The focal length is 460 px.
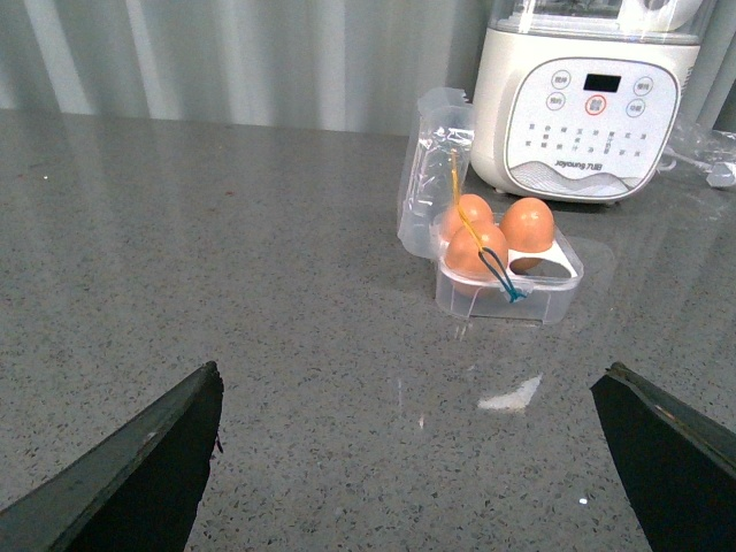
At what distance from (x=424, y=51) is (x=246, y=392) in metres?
0.611

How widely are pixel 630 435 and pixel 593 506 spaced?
0.486ft

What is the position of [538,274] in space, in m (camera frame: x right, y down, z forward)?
(0.122, -0.006, 0.327)

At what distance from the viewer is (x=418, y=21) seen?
2.181 feet

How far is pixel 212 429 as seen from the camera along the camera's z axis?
0.311 feet

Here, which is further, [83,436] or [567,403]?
[567,403]

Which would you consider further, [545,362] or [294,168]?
[294,168]

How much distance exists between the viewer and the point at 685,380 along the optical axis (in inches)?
11.14

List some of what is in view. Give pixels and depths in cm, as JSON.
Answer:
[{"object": "box", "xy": [506, 301], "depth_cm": 31.4}]

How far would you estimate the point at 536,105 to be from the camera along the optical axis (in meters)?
0.442

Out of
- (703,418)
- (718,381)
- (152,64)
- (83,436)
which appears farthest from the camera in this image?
(152,64)

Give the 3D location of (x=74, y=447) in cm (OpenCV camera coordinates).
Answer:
(-14.3, 8.0, 22.1)

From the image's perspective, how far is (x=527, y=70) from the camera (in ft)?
1.425

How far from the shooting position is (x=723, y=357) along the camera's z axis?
30.4 cm

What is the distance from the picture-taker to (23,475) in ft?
0.682

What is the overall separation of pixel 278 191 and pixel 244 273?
0.586ft

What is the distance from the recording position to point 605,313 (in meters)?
0.341

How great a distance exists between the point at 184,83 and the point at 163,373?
24.52 inches
